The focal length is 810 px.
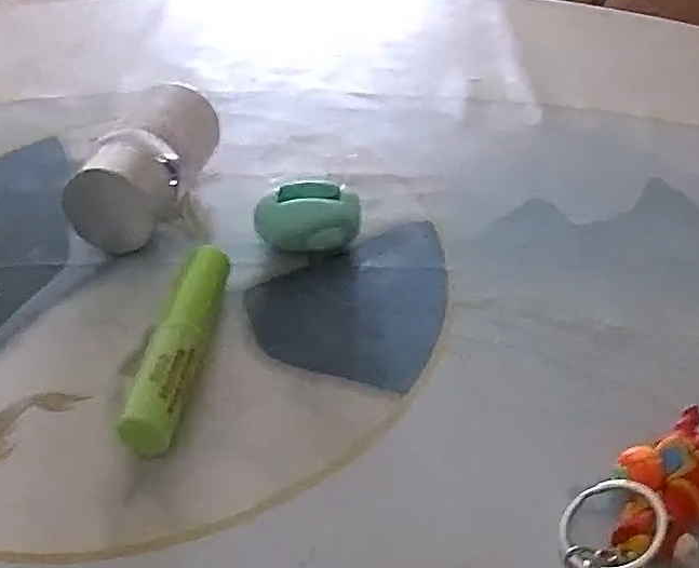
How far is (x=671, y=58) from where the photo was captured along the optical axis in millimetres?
475

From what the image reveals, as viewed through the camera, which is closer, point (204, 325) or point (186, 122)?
point (204, 325)

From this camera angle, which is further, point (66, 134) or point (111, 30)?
point (111, 30)

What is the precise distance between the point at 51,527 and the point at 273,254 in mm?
130

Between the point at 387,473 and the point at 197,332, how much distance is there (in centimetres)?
7.4

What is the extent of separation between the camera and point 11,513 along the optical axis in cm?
20.8

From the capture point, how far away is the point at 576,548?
0.651 feet

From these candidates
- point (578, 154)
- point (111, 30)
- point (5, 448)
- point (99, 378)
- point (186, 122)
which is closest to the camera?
point (5, 448)

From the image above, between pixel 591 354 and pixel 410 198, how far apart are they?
10.5cm

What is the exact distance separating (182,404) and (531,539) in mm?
106

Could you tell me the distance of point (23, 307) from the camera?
0.276 meters

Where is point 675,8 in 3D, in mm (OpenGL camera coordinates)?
(386, 364, -918)

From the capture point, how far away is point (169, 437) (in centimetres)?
21.8

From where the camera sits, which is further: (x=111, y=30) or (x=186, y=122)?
(x=111, y=30)

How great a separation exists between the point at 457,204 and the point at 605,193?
0.224 ft

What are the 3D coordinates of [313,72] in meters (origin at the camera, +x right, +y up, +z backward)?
(-0.021, 0.113, -0.421)

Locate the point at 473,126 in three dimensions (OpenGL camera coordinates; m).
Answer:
(0.057, 0.076, -0.379)

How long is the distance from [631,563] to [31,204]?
0.887 ft

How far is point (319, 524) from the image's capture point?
207 mm

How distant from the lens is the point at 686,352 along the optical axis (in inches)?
10.38

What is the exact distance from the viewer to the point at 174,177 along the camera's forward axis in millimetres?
294

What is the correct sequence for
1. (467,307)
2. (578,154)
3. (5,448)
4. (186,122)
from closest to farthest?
(5,448) < (467,307) < (186,122) < (578,154)

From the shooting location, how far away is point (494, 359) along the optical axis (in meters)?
0.257
